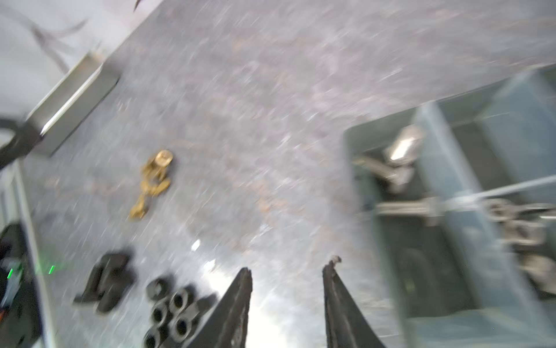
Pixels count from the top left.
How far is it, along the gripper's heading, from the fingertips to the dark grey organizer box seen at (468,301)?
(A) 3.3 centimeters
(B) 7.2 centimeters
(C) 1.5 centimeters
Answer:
A
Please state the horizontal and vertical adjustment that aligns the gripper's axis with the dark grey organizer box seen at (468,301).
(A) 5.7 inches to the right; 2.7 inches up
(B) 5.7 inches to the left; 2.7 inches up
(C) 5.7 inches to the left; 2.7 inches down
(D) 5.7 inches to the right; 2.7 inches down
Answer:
D
